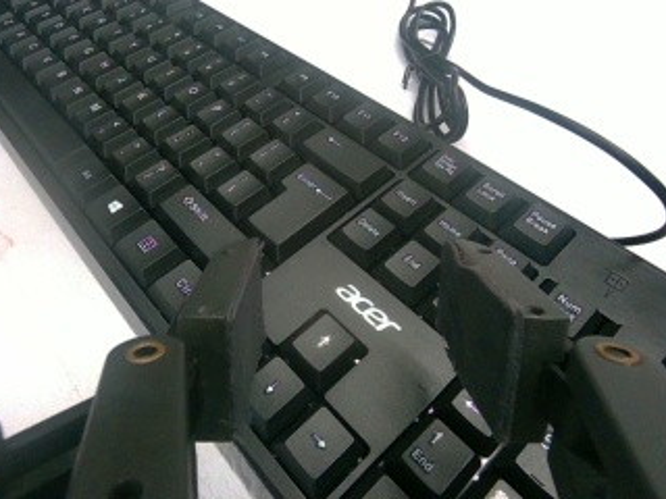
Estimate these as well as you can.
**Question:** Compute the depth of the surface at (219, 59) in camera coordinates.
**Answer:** I'd say 21.4 cm.

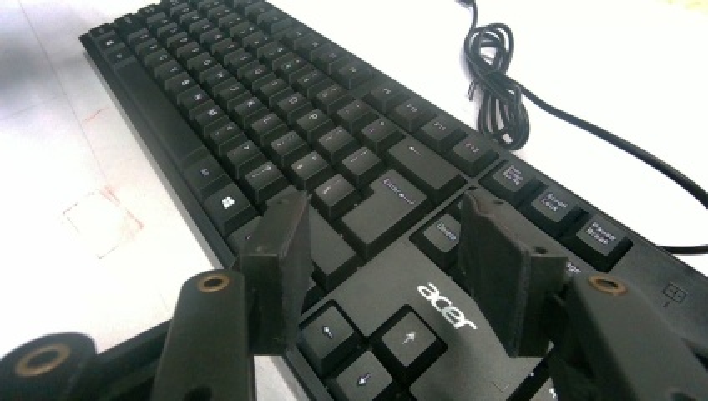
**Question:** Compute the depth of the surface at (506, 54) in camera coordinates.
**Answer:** I'd say 22.6 cm.

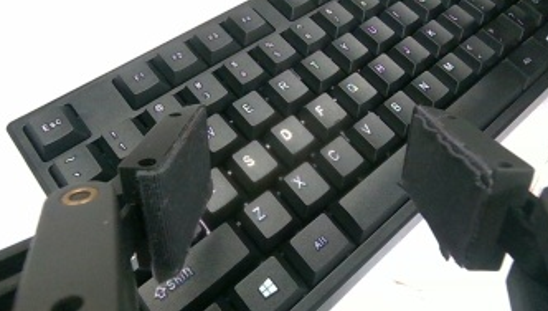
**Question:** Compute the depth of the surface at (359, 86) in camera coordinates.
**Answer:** I'd say 15.6 cm.

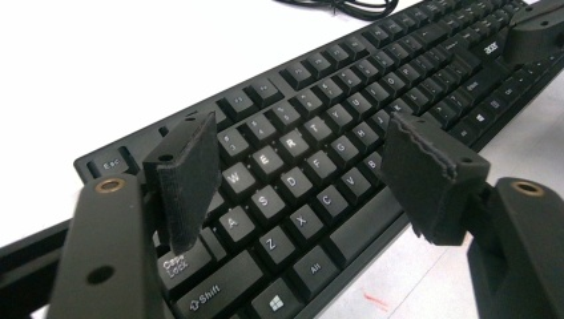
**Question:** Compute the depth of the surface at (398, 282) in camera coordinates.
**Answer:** I'd say 15.4 cm.

